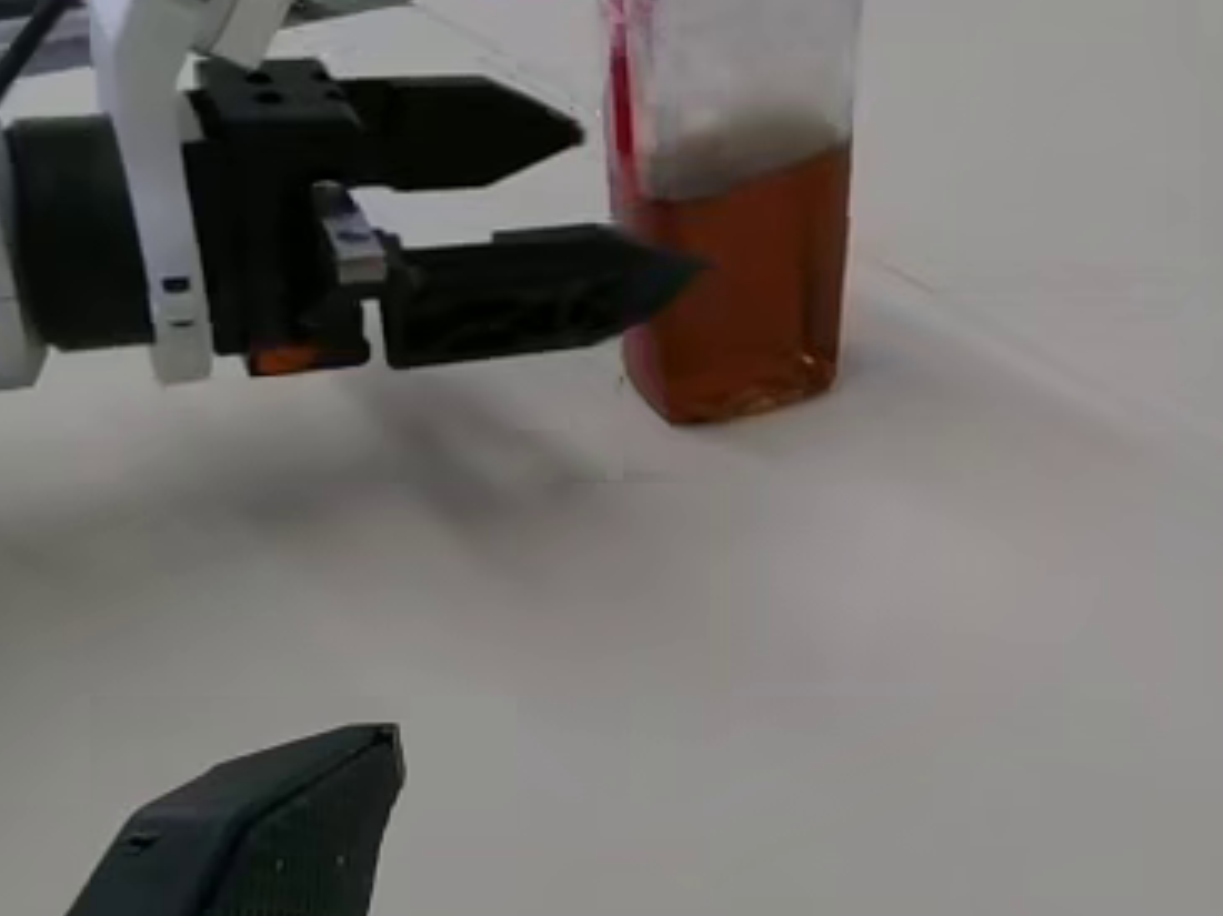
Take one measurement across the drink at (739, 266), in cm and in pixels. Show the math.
Real size ≈ 6.0 cm
Opposite edges: (735, 187), (748, 413)
Apparent size = √((748 − 735)² + (413 − 187)²) = 226 px
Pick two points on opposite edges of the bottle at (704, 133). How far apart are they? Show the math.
Real size ≈ 6.1 cm
Opposite edges: (608, 133), (851, 133)
Apparent size = 851 − 608 = 243 px
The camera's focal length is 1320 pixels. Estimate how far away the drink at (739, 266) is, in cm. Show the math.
Distance = focal length × real size ÷ apparent size = 1320 × 6.0 ÷ 226 = 35.0 cm
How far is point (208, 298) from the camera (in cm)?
28.2
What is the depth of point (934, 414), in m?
0.361
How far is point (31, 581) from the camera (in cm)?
30.5
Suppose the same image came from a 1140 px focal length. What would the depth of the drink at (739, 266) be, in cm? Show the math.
Distance = focal length × real size ÷ apparent size = 1140 × 6.0 ÷ 226 = 30.3 cm
